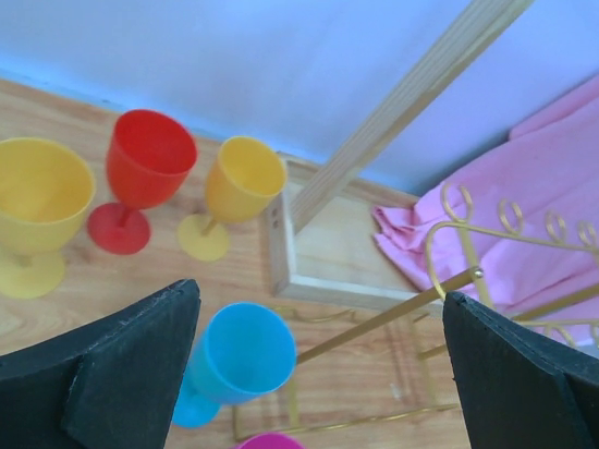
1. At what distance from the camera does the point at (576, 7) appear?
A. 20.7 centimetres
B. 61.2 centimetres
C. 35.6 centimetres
B
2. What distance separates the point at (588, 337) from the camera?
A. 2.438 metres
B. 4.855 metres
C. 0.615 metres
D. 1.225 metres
C
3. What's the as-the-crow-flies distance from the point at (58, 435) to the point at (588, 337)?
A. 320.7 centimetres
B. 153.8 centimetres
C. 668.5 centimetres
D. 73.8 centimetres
D
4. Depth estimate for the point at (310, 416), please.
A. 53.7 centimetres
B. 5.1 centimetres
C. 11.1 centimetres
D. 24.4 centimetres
A
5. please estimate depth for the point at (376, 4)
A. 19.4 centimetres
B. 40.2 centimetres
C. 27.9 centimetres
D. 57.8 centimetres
D
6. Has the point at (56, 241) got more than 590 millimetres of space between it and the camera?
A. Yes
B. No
B
